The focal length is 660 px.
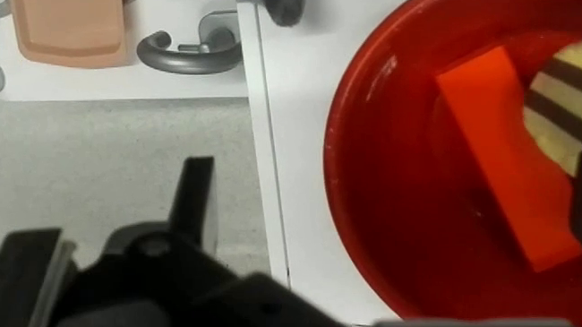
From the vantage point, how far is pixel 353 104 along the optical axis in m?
0.243

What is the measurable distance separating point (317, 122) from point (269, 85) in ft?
0.093

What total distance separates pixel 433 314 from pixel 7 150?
4.354 ft

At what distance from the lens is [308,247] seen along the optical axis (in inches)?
13.02

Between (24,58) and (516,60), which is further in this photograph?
(24,58)

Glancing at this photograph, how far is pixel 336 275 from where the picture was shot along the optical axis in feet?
1.086

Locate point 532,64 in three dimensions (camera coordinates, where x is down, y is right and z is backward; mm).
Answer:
(-39, 95, -259)

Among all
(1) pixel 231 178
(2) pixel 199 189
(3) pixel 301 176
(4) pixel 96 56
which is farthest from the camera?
(1) pixel 231 178

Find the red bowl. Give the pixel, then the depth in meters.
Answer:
[388,92], 0.254 meters

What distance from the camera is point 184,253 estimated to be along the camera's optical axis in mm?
116

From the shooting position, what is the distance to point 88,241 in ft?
4.694

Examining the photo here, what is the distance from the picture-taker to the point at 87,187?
1379mm

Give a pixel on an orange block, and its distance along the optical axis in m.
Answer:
(513, 160), 0.261 m

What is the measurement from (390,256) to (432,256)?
0.067 ft

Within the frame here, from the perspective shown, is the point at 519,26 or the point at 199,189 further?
the point at 519,26

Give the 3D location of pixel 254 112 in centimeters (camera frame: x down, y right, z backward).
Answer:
(-2.5, -1.7, -31.3)

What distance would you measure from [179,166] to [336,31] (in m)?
1.035

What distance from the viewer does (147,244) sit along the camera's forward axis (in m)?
0.116

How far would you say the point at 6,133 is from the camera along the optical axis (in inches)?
54.81
